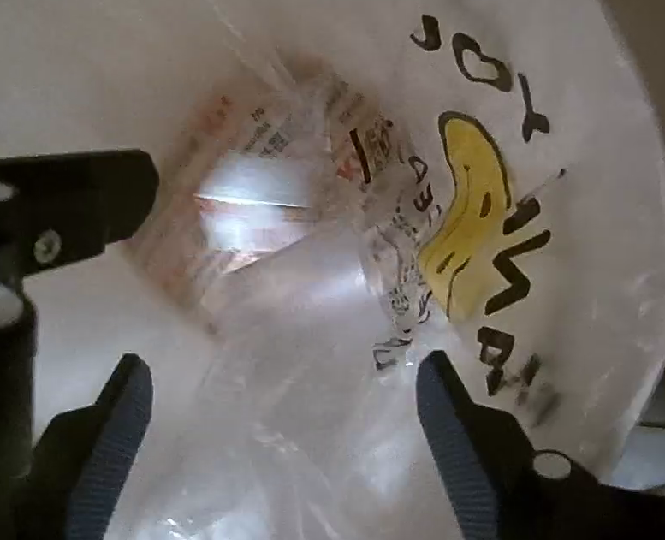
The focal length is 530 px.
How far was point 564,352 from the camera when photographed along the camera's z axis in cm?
11.7

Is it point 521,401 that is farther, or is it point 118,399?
point 521,401

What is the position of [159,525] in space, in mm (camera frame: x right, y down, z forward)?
(-60, 93, 165)

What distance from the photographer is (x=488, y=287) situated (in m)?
0.158

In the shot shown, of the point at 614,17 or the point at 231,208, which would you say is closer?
the point at 614,17

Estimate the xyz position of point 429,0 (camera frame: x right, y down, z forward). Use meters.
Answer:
(0.028, -0.074, 0.130)

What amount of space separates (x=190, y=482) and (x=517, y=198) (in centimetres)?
15.4

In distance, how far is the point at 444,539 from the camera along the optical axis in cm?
12.5

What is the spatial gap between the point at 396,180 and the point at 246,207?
105 millimetres

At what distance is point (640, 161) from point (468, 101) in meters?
0.077

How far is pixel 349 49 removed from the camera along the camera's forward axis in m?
0.201

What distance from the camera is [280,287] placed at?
33.5 centimetres

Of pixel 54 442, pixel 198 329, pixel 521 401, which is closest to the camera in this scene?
pixel 54 442

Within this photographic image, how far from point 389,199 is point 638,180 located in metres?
0.219

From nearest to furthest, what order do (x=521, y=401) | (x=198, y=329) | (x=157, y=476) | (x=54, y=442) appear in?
(x=54, y=442) → (x=521, y=401) → (x=157, y=476) → (x=198, y=329)

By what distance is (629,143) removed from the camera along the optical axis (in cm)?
9.4

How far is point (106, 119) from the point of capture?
9.50 inches

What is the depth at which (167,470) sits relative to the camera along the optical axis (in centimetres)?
19.3

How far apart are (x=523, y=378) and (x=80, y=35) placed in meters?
0.206

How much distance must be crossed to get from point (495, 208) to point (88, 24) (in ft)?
0.570

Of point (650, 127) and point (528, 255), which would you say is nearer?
point (650, 127)

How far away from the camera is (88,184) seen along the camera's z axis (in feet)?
0.270

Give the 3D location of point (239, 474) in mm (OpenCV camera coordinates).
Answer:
(-34, 77, 184)
